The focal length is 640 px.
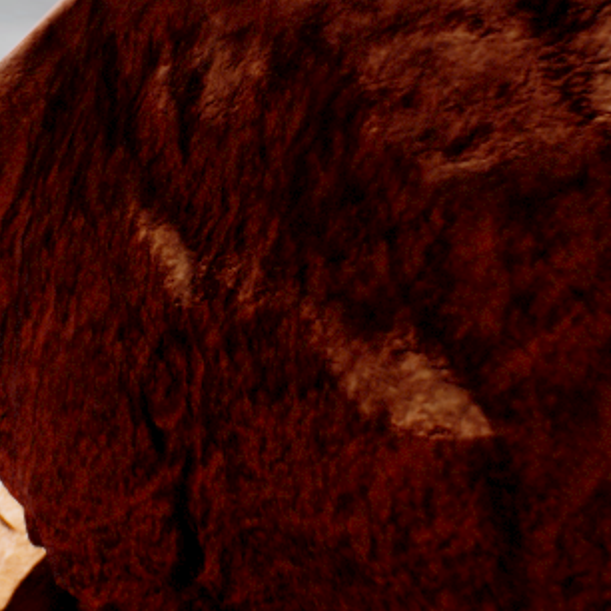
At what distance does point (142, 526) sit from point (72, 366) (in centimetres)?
152

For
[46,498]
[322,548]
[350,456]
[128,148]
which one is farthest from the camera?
[46,498]

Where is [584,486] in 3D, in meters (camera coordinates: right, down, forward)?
(1.42, 0.90, 3.70)

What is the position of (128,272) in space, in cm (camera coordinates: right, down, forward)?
(-149, -29, 524)

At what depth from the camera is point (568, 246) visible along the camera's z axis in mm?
3563

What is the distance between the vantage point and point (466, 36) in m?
3.89

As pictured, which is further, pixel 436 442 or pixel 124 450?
pixel 124 450

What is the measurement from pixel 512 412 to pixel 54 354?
4321 millimetres

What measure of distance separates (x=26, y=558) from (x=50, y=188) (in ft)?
73.0

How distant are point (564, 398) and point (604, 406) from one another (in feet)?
0.60

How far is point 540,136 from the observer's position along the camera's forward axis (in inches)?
142

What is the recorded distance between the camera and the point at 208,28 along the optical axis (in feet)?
16.5

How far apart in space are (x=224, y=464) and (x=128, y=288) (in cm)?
159

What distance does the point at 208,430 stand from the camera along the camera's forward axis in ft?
16.4

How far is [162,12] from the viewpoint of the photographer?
523 cm

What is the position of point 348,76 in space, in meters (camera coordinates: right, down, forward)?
(0.29, -1.59, 4.28)

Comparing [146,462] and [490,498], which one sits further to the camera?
[146,462]

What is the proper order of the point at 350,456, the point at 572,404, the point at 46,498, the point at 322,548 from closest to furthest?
the point at 572,404
the point at 350,456
the point at 322,548
the point at 46,498

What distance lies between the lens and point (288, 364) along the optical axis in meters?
4.35

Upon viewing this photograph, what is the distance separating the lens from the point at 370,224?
4.13m

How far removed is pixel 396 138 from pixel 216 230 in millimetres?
1587

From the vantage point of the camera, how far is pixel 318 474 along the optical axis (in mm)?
4281

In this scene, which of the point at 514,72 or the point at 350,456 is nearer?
the point at 514,72
